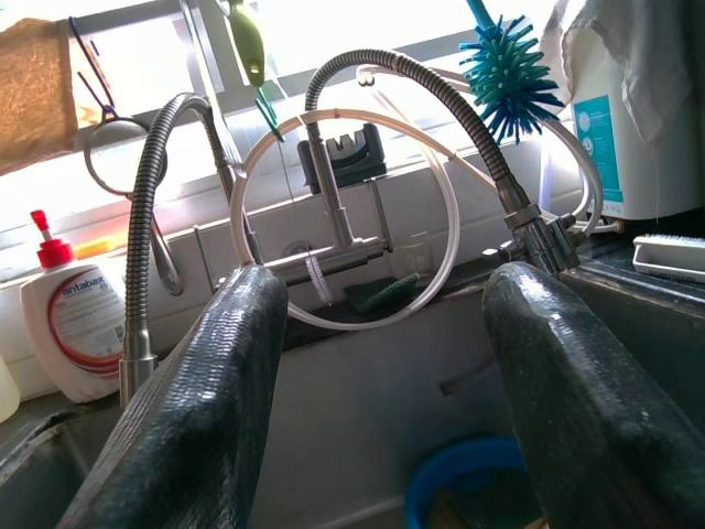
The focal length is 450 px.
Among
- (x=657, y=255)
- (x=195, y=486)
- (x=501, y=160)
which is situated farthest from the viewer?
(x=657, y=255)

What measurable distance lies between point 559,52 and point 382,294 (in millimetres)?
283

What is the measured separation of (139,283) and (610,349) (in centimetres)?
28.6

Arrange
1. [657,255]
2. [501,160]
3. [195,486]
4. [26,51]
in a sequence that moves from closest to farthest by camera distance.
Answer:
1. [195,486]
2. [501,160]
3. [657,255]
4. [26,51]

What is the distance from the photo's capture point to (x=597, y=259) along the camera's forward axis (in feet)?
1.328

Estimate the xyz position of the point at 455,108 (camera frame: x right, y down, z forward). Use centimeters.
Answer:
(7.2, -11.5, 31.3)

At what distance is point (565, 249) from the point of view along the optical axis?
0.309 metres

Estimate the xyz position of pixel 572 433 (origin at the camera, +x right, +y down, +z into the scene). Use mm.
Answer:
(32, 25, 64)

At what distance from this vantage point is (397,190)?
0.480 meters

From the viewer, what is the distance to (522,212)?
0.991ft

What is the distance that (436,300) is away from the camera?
45.7 cm

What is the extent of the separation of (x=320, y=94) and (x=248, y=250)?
170mm

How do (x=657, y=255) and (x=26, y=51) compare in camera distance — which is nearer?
(x=657, y=255)

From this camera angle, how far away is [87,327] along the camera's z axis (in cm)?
42.1

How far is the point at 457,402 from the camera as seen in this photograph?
0.482 metres

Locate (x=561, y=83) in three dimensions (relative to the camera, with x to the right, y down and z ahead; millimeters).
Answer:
(206, -185, 431)

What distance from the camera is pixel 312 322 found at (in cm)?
42.8

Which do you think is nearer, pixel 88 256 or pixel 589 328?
pixel 589 328

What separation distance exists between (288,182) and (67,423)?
1.072 feet

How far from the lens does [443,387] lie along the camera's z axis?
476 millimetres

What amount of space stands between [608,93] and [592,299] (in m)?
0.185

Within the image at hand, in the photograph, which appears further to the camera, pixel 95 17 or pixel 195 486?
pixel 95 17

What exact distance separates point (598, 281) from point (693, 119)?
0.493 feet
